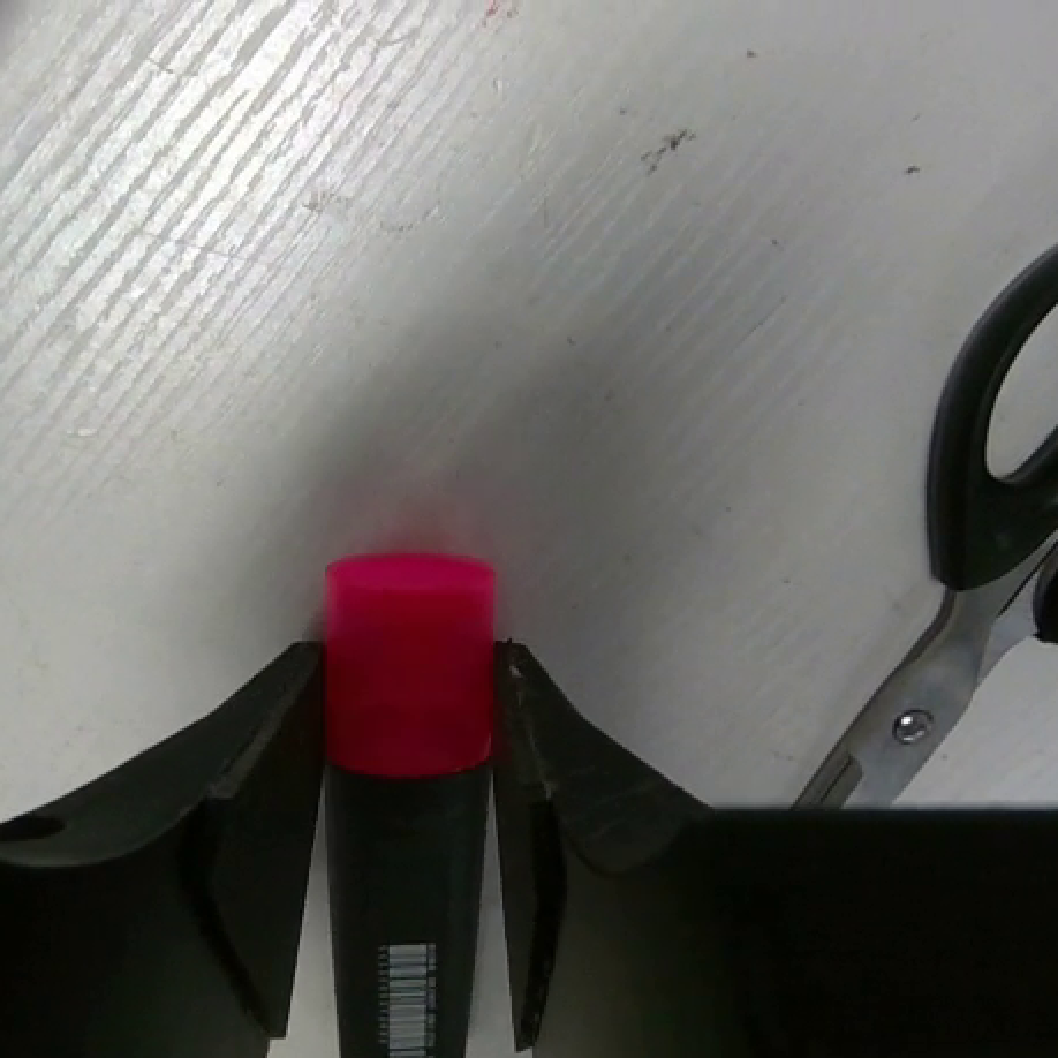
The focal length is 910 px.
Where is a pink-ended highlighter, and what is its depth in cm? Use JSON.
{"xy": [406, 644], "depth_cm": 13.4}
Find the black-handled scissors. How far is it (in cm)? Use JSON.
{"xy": [1033, 547], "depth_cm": 14.7}
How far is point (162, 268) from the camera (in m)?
0.130
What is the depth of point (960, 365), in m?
0.140
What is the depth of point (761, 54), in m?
0.125
